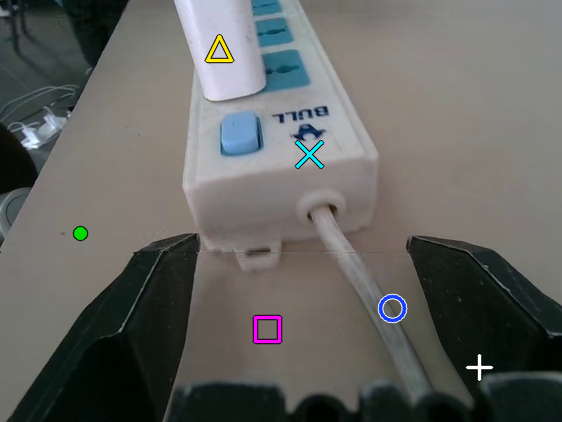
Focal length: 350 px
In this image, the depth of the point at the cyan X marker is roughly 10.4cm.
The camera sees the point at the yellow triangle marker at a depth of 11.9cm.
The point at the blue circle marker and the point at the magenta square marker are 3.9cm apart.
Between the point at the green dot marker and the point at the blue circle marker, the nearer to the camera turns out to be the point at the blue circle marker.
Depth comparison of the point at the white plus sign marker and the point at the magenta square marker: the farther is the point at the magenta square marker.
